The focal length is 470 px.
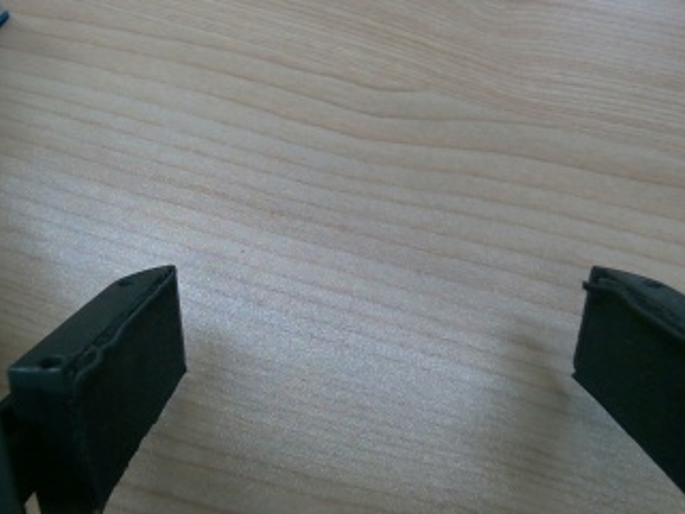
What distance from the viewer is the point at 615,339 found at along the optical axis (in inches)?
3.05

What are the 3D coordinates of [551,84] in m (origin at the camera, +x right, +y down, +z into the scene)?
(0.063, -0.052, 0.140)

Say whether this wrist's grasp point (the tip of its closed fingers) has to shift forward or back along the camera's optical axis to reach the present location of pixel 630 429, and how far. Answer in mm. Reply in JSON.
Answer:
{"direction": "back", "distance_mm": 37}

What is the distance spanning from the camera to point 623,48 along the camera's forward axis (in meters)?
0.15

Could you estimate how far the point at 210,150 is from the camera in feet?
0.42

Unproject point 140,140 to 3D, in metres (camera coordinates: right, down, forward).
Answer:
(-0.056, -0.032, 0.128)

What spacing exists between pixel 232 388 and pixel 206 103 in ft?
0.27

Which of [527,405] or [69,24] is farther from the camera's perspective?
[69,24]

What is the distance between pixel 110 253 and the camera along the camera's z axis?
11.5 cm

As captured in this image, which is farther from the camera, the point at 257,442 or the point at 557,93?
the point at 557,93

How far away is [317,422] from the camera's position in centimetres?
10.1

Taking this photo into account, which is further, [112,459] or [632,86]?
[632,86]

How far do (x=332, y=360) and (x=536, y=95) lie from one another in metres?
0.10

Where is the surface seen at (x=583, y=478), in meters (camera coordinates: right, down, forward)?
(0.051, 0.047, 0.098)

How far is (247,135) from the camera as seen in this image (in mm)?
130

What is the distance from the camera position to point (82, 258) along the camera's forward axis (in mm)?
115

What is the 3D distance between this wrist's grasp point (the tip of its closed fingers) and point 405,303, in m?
0.009

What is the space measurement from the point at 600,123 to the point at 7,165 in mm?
166

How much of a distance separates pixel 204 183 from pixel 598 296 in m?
0.10

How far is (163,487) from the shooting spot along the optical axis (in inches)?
3.76

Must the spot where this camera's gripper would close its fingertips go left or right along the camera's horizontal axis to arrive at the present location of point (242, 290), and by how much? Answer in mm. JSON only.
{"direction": "left", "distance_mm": 32}

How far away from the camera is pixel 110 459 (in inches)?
2.51

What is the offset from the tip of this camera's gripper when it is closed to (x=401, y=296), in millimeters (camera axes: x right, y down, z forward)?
(7, 3, 0)

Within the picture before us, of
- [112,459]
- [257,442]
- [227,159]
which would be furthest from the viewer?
[227,159]

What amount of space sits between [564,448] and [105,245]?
4.62 inches

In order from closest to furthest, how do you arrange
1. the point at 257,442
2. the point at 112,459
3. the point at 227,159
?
the point at 112,459 < the point at 257,442 < the point at 227,159

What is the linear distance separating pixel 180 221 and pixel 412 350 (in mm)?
66
